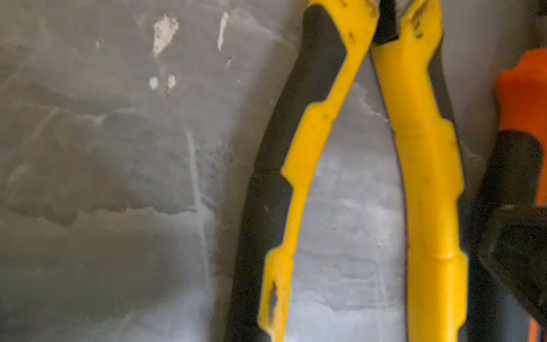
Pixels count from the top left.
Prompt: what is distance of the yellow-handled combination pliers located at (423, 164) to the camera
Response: 12.8cm

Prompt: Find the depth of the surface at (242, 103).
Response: 11.7cm

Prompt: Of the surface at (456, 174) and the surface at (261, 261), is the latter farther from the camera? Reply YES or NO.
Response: NO

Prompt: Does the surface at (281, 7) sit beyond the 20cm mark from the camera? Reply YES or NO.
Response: NO

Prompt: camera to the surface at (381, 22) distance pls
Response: 12.1cm

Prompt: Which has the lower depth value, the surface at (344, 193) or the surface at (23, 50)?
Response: the surface at (23, 50)

